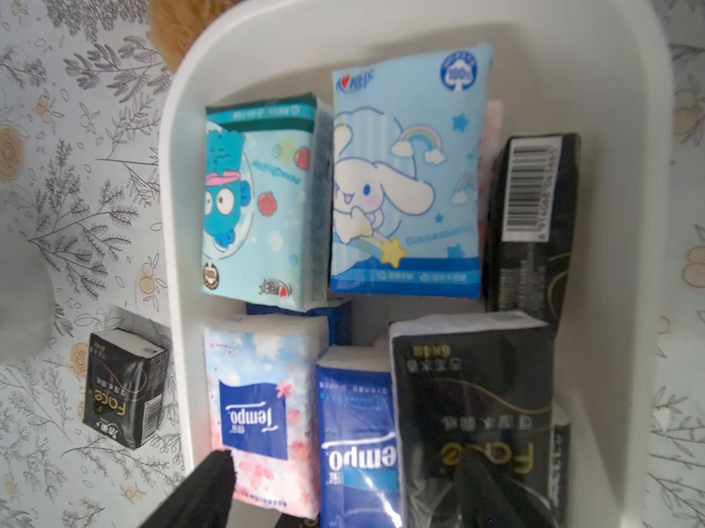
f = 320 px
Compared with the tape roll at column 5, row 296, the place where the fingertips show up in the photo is lower.
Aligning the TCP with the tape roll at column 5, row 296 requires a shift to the left.
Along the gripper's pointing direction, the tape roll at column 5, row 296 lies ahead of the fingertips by 13cm.
